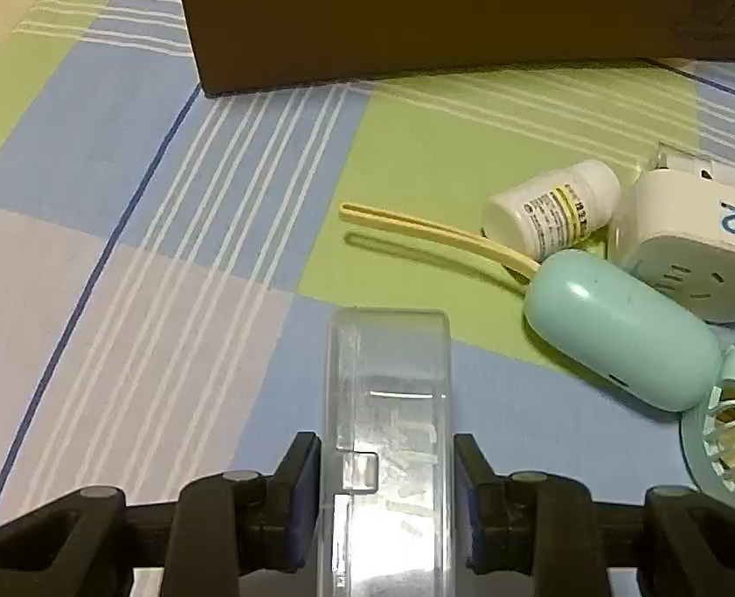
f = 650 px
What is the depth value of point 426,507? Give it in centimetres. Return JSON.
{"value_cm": 13}

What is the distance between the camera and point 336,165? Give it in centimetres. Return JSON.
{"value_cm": 25}

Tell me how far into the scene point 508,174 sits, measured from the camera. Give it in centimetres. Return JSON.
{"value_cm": 25}

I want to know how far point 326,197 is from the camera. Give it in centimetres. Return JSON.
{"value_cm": 24}

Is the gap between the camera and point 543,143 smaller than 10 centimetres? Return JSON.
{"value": false}

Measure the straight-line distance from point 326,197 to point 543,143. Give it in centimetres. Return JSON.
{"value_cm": 9}

